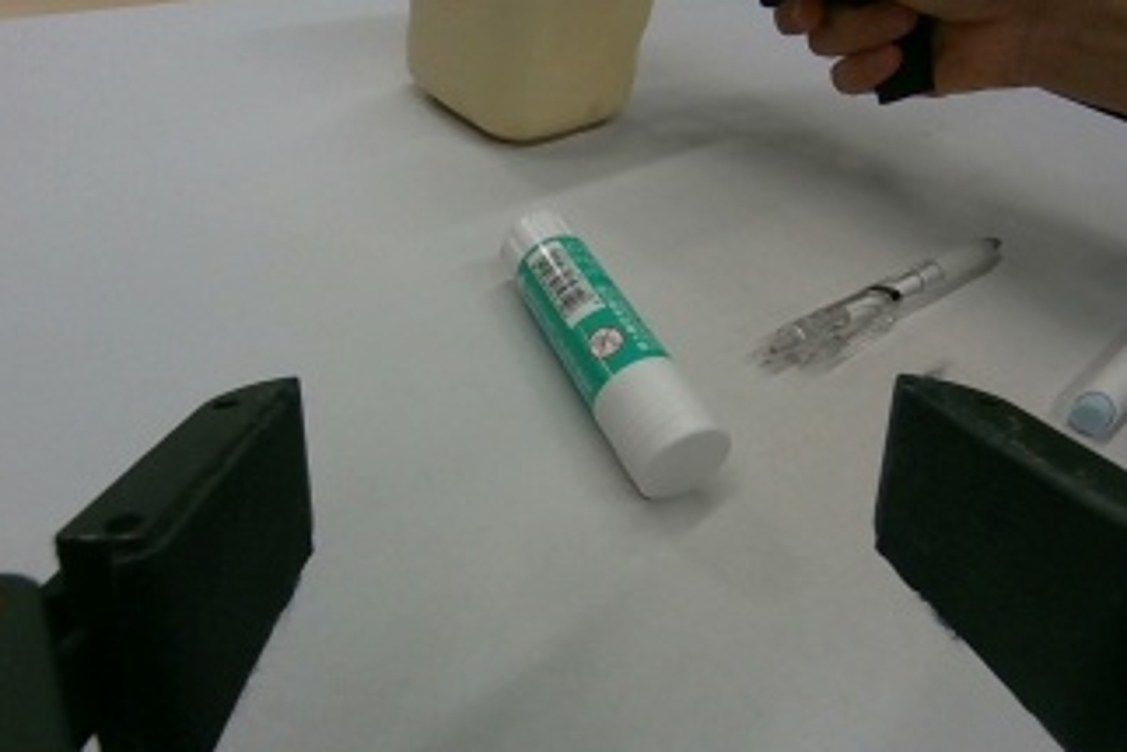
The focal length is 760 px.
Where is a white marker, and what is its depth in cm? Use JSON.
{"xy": [1121, 382], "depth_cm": 24.8}
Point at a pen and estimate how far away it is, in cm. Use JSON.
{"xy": [820, 337], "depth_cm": 24.7}
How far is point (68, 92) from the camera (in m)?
0.306
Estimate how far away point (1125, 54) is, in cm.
26.8
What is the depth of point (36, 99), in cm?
29.8
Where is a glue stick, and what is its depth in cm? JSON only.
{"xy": [673, 442], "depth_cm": 18.0}
